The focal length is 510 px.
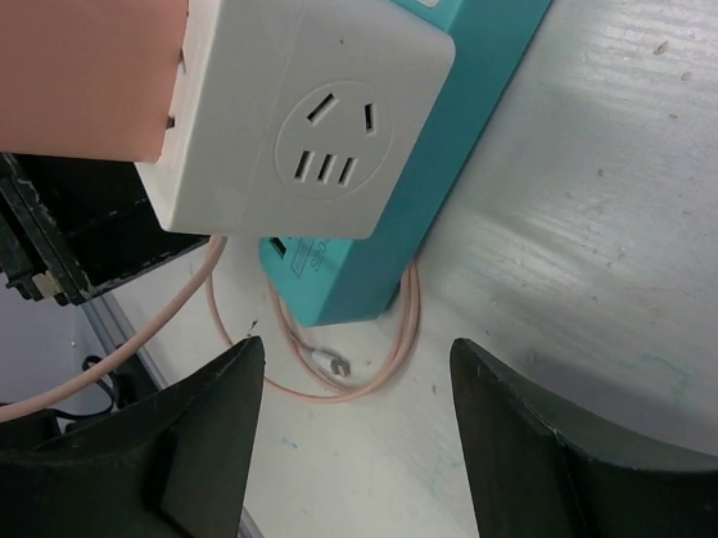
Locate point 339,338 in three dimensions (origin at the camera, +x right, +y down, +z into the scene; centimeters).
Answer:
(-0.9, 3.1, 22.7)

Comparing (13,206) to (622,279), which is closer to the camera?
(622,279)

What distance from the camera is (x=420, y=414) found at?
19.3 centimetres

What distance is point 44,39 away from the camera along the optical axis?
9.1 centimetres

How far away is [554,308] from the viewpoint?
148 mm

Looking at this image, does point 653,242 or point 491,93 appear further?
point 491,93

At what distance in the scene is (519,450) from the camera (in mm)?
84

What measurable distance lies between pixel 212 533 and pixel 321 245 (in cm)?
9.7

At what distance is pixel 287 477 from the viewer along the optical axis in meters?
0.275

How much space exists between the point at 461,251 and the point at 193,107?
0.334 ft

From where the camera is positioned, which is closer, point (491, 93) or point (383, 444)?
point (491, 93)

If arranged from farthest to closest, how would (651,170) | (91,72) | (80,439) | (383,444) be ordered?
1. (383,444)
2. (651,170)
3. (91,72)
4. (80,439)

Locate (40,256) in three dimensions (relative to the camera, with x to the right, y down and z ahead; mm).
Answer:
(-115, -5, 181)

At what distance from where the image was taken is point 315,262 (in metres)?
0.175

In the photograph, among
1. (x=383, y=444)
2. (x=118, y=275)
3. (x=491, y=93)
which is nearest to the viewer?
(x=491, y=93)

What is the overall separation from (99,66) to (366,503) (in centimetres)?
20.0

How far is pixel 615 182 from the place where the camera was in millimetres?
132

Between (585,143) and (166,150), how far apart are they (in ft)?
0.351

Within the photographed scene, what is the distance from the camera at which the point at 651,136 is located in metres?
0.125

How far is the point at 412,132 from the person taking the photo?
5.17 inches

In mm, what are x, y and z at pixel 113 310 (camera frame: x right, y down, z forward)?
(-246, 41, 504)

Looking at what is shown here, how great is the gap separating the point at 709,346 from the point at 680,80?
6.3 centimetres

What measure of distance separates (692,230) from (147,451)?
125mm
